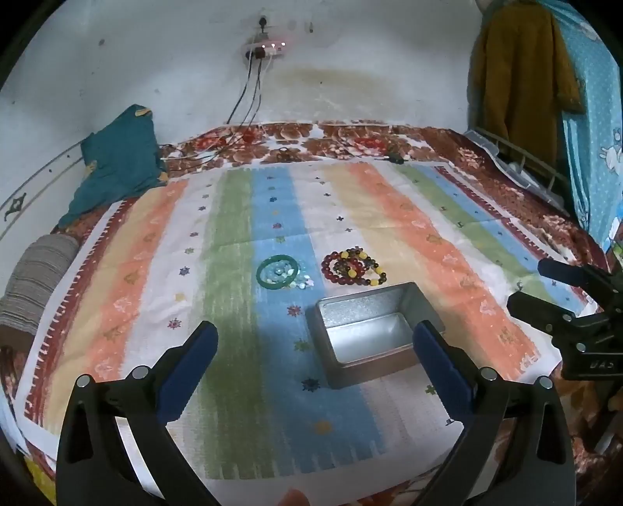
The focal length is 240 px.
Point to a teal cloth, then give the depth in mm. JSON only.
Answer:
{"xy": [120, 163], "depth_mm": 626}

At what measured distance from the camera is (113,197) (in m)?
0.589

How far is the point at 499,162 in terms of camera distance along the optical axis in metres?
0.895

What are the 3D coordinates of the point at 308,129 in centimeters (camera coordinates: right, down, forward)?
(-2.8, -54.9, 92.9)

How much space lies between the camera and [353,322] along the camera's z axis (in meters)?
0.324

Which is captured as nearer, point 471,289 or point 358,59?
point 471,289

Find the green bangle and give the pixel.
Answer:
(278, 269)

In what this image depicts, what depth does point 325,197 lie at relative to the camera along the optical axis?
0.601 metres

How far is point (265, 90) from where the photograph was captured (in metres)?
0.838

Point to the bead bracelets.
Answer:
(353, 268)

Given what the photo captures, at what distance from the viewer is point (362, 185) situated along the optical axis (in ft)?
2.205

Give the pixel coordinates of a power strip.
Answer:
(266,44)

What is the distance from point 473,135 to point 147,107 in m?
1.688

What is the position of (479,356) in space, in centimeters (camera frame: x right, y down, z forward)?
(24.5, 14.9, 27.3)

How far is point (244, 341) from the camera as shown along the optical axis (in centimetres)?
29.9

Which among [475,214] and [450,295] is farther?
[475,214]

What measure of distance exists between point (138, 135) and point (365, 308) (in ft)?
3.585

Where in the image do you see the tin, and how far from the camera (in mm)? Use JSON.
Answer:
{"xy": [370, 331], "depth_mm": 318}

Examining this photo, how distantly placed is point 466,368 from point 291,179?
0.685 m

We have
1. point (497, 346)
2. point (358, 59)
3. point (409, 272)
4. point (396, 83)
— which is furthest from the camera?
point (396, 83)

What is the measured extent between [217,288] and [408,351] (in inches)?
11.82

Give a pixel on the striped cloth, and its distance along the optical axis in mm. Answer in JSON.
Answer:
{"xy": [241, 273], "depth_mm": 400}

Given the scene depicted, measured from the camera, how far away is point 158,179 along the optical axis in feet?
2.268
